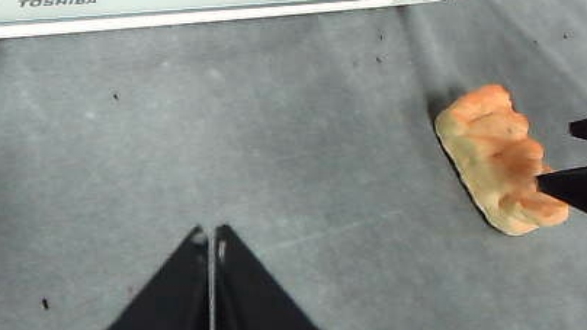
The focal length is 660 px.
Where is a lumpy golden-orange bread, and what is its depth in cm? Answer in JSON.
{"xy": [490, 149], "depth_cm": 44.9}
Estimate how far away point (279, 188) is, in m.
0.404
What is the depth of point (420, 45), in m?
0.527
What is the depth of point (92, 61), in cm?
38.8
